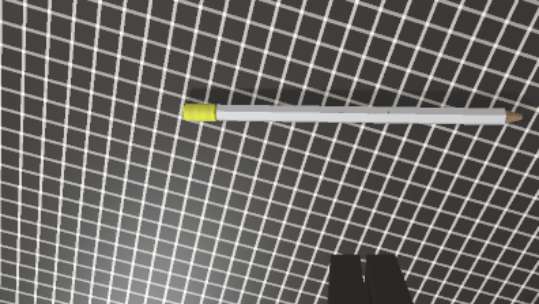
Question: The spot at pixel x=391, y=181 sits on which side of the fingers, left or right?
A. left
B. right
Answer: B

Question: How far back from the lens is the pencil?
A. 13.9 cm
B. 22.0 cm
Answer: B

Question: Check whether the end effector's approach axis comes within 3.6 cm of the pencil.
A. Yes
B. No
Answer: A

